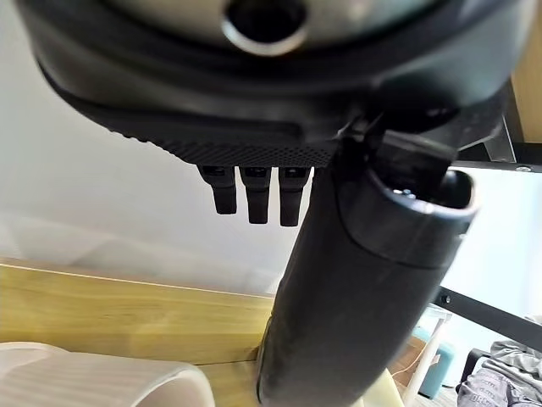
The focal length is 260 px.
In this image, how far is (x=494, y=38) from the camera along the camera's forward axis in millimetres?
43

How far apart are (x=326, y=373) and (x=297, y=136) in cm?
7.6

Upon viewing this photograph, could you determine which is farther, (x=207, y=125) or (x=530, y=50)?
(x=530, y=50)

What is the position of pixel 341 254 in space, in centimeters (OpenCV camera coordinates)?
(1.4, 1.0, 6.3)

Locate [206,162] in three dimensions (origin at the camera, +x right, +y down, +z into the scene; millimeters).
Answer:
(-25, -17, 84)

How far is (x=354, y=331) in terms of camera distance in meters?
0.073

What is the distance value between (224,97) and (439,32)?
3.8cm

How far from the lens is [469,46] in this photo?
43 mm

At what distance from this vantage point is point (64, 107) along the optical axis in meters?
0.192

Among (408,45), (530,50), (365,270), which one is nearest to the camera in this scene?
(408,45)

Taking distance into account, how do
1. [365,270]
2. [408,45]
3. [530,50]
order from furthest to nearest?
[530,50], [365,270], [408,45]

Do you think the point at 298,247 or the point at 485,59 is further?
the point at 298,247

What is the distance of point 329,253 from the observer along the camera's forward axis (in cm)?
6.5

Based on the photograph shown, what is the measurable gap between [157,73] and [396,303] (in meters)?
0.073

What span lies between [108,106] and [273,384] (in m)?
0.100

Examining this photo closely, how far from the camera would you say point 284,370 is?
0.089 meters

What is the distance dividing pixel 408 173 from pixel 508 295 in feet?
1.112

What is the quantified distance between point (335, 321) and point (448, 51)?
66 millimetres

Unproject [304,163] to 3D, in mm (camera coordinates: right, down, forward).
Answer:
(7, -16, 81)

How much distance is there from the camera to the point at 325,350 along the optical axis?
0.261 ft

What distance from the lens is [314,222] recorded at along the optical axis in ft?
0.221

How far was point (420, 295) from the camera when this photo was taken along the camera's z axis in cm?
6.4
